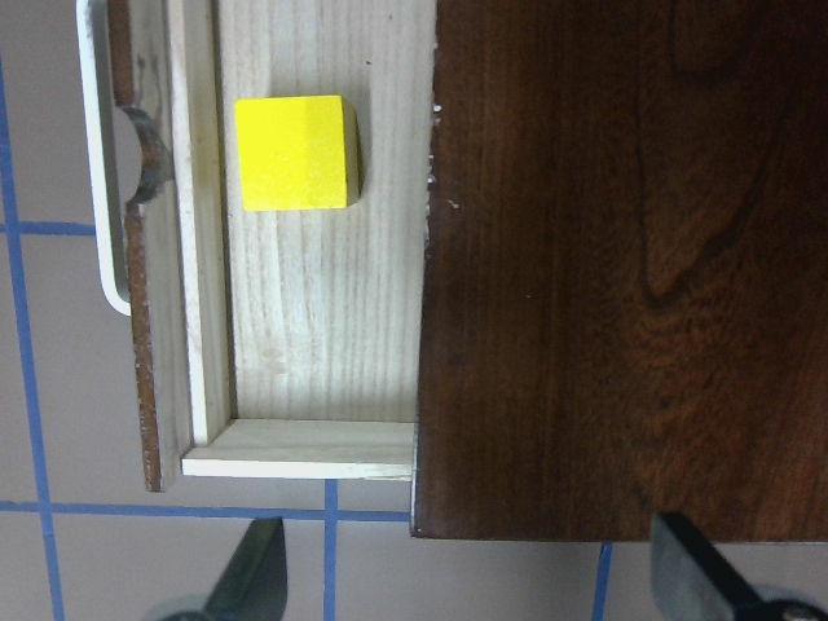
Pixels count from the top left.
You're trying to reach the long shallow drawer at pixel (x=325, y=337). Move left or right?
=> Left.
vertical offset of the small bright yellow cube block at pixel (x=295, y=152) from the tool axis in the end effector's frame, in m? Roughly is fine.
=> 0.12 m up.
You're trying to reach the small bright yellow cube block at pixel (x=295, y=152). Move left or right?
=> Left.
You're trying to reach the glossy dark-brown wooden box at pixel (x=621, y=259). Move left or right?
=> Right.
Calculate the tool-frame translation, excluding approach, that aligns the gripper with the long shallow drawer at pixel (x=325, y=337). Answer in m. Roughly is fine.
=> 0.07 m left; 0.02 m up.
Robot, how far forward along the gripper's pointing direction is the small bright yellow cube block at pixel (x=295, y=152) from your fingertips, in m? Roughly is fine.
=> About 0.13 m.
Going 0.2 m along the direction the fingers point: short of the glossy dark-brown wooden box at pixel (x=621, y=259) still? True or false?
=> False.
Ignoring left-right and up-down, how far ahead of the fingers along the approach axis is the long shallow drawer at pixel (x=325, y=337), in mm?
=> About 188 mm.
